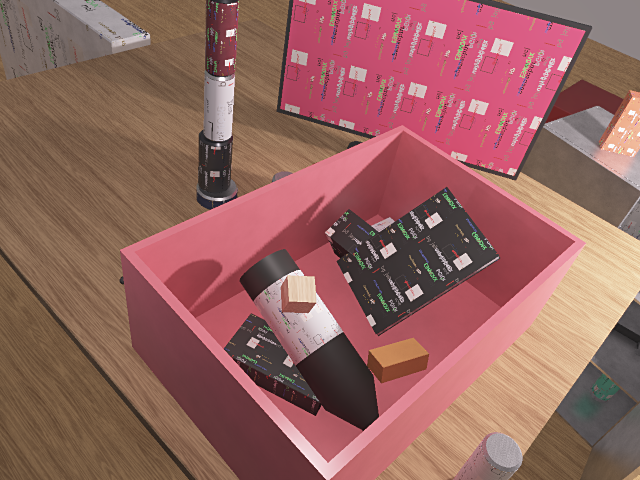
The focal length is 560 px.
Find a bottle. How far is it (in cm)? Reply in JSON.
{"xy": [314, 344], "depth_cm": 79.8}
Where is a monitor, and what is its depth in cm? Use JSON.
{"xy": [430, 72], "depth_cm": 115.5}
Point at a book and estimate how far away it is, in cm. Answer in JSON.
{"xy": [416, 261], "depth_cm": 93.7}
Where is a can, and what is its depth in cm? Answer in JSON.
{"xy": [218, 107], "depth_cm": 100.3}
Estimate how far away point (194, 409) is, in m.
0.784
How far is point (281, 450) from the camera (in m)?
0.615
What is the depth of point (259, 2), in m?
4.065
